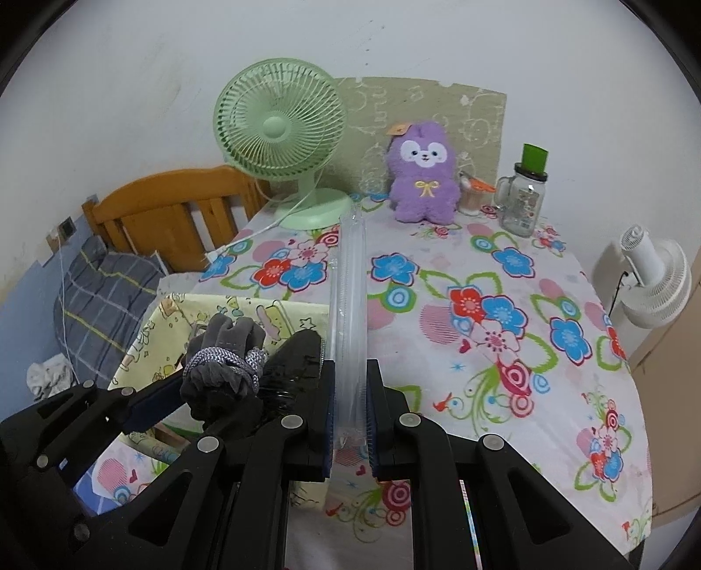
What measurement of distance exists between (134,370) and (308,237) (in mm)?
365

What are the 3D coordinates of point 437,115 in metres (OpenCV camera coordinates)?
(0.189, -0.393, 0.455)

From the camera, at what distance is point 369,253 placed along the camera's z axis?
432 mm

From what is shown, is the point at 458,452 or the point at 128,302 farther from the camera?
the point at 128,302

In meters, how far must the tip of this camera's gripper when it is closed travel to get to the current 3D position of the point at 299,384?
0.039

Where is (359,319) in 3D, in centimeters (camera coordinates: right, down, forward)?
(0.4, 0.8, 11.2)

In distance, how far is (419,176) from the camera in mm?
452

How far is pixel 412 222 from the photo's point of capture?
1.640 feet

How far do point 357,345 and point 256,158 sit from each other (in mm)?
391

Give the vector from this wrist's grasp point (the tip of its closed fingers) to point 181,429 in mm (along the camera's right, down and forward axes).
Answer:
(-126, 60, 28)

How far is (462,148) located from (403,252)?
1.028 ft

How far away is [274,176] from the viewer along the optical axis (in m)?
0.413

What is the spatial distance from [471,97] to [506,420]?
0.586m

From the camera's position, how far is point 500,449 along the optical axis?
0.061m

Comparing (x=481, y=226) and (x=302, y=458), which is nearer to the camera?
(x=302, y=458)

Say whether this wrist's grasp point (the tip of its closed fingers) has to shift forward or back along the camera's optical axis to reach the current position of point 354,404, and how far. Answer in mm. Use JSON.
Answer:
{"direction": "back", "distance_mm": 20}

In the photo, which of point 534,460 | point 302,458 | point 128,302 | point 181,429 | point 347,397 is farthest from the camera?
point 128,302

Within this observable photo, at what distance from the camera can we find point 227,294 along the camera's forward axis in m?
0.380

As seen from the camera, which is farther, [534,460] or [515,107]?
[515,107]

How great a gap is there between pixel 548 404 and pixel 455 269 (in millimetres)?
241

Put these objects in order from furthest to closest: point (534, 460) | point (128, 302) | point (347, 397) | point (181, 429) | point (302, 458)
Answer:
point (128, 302) → point (534, 460) → point (181, 429) → point (347, 397) → point (302, 458)

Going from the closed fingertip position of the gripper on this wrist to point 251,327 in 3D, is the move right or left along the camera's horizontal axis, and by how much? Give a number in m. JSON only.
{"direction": "left", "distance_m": 0.056}

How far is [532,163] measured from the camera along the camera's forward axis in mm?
364

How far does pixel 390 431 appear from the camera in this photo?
0.074 m

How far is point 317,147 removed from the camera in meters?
0.370

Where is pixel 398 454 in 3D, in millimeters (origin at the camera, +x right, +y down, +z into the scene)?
(15, 45, 70)

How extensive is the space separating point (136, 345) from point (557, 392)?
44.9cm
